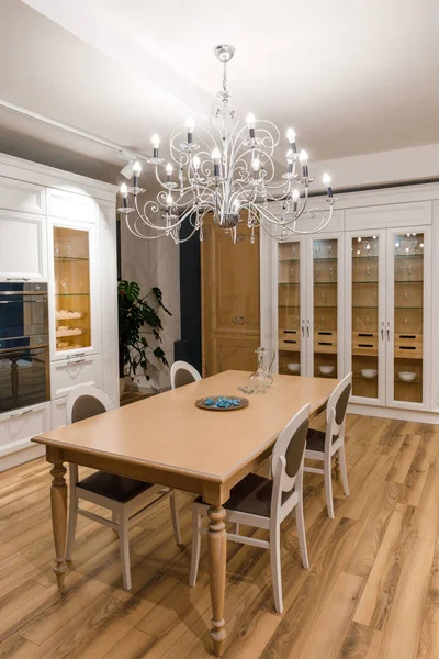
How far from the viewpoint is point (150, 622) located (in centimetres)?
200

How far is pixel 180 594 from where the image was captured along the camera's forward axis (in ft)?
7.14

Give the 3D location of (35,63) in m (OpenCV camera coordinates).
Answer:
(-1.00, -1.44, 2.58)

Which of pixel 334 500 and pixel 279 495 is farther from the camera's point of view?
pixel 334 500

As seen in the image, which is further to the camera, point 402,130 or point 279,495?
point 402,130

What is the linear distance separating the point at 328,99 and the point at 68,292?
8.58 feet

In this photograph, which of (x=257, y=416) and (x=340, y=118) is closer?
(x=257, y=416)

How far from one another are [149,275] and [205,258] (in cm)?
92

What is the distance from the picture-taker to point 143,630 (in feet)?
6.40

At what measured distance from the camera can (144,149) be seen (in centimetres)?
413

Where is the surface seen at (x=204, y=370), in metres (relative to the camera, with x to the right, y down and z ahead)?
(-0.19, 0.52, 6.00)

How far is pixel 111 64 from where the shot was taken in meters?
2.54

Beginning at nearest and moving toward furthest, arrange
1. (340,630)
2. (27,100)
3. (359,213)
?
(340,630), (27,100), (359,213)

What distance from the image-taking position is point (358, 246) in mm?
5043

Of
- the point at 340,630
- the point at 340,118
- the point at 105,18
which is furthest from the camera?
the point at 340,118

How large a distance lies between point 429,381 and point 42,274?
3774 mm

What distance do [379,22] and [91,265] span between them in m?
2.98

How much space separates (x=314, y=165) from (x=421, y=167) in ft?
3.46

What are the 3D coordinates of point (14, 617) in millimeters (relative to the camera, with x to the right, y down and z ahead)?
(-878, 1235, 2043)

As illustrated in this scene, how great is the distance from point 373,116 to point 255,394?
2323 millimetres

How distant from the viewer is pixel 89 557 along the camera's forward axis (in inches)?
98.7

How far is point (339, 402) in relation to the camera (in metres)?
2.88

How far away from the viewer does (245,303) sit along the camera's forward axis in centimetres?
570
